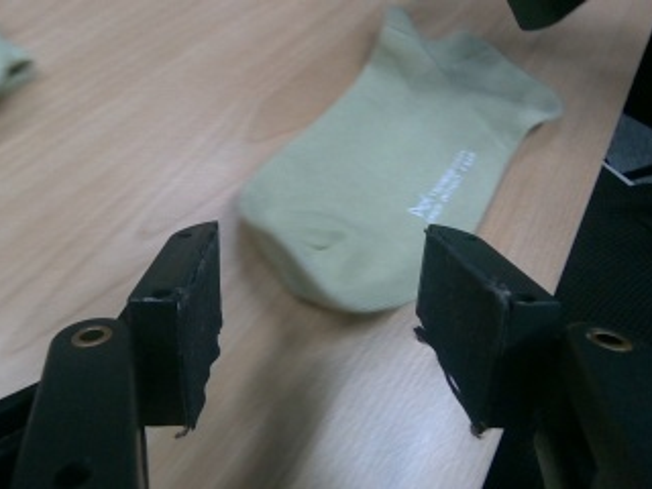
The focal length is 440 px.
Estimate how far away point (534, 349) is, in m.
0.071
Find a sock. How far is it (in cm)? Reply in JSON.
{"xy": [394, 166], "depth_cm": 18.0}
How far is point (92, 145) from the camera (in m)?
0.161
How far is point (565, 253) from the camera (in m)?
0.173
